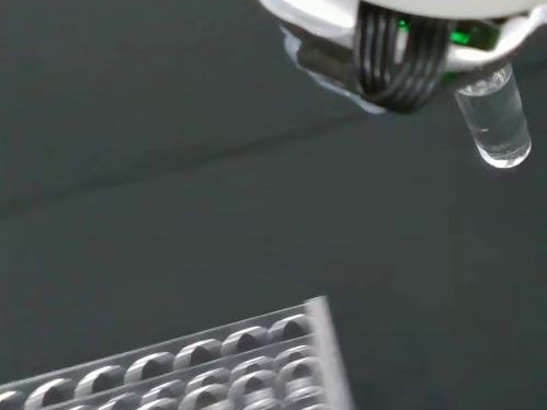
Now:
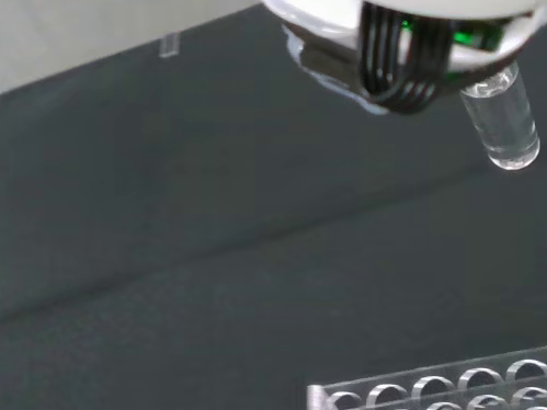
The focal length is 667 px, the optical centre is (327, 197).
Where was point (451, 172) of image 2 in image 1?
[62, 184]
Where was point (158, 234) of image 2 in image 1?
out of view
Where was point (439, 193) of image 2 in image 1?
[45, 205]
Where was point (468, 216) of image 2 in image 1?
[71, 229]
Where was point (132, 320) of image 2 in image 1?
out of view
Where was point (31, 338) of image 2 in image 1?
out of view
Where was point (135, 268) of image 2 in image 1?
out of view
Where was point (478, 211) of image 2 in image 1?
[82, 223]
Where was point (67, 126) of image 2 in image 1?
out of view
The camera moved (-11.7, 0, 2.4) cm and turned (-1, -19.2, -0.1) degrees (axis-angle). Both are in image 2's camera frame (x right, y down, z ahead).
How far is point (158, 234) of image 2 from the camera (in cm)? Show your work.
Same point in image 1: out of view, so can't triangulate
Depth by eye ≈ 57.0 cm
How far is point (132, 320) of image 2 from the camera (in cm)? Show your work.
Same point in image 1: out of view, so can't triangulate
Depth by eye ≈ 51.8 cm
